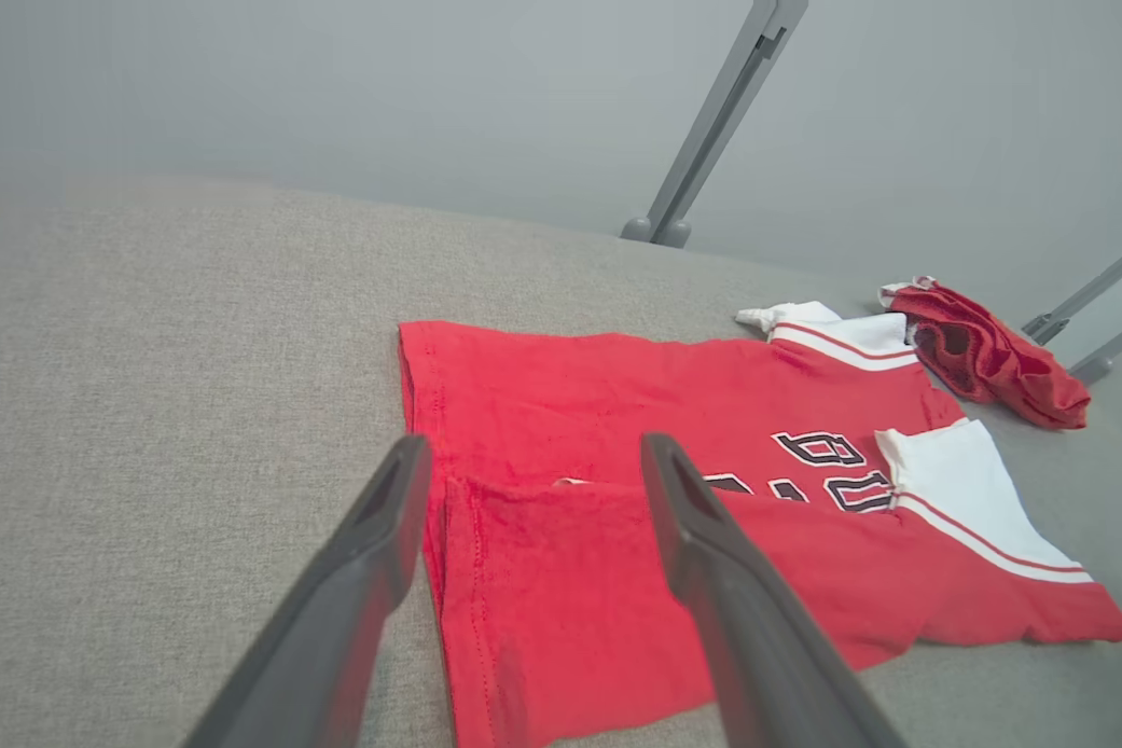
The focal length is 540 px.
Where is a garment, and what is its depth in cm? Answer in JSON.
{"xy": [992, 364], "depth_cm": 42.7}
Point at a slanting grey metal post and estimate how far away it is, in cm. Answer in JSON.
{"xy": [766, 30], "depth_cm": 60.3}
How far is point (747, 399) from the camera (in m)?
0.341
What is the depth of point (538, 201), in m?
0.720
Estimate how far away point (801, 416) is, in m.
0.348
